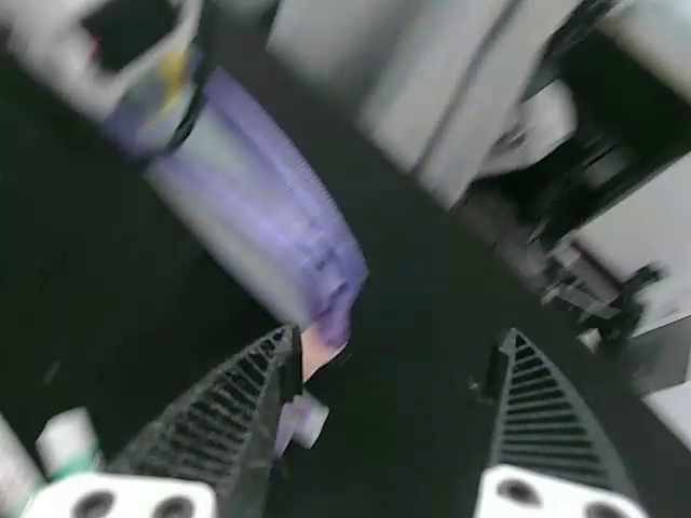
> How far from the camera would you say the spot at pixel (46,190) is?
about 30.8cm
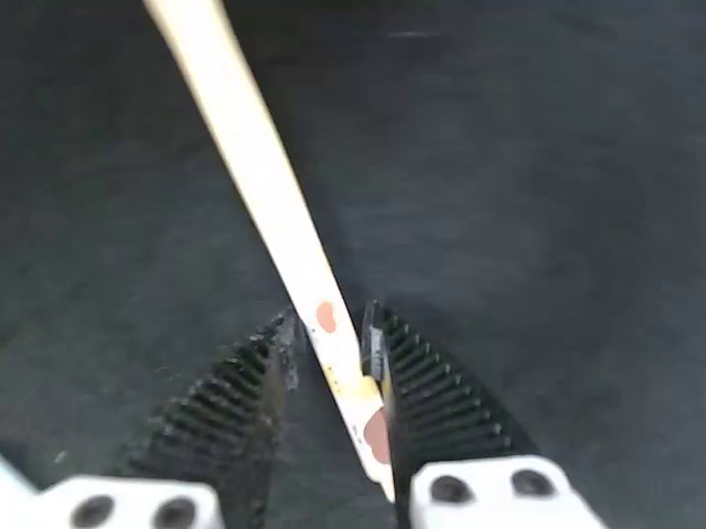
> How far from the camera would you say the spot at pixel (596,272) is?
about 13.7cm
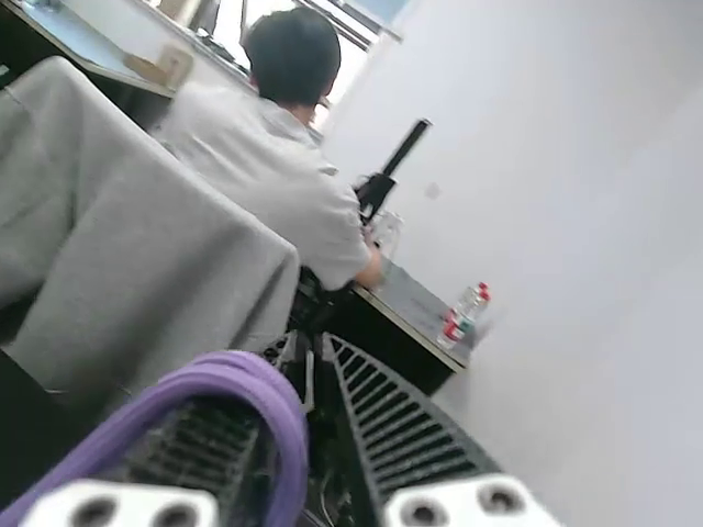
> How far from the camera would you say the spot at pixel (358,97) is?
about 196.8cm
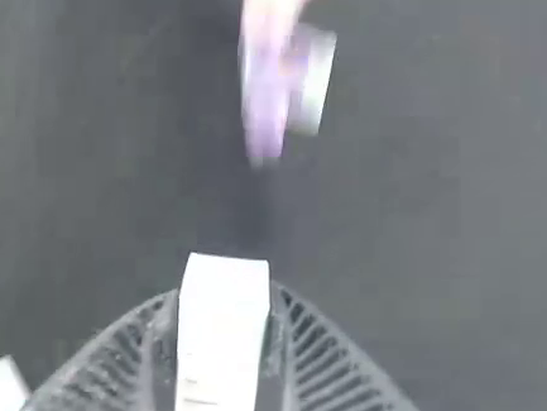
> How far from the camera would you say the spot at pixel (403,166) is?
about 32.5cm
